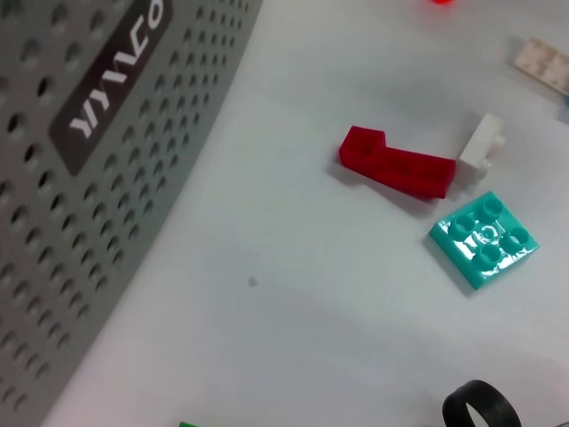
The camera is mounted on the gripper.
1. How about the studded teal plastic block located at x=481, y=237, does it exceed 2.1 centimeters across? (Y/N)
Y
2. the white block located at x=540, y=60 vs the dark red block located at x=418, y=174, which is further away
The white block
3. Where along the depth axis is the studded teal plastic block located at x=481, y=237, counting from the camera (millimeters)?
248 millimeters
